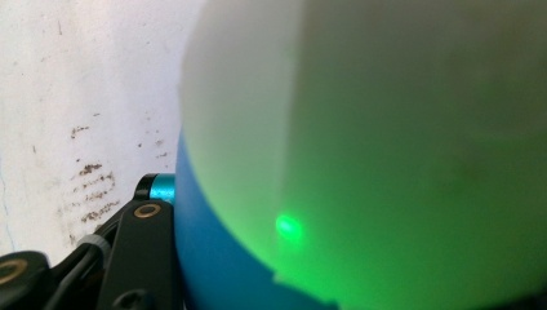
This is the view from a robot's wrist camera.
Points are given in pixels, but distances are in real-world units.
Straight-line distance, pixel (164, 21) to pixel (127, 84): 7 centimetres.
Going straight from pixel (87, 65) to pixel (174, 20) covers 8 centimetres.
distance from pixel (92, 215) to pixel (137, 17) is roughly 17 centimetres
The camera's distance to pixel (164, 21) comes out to 24 centimetres.
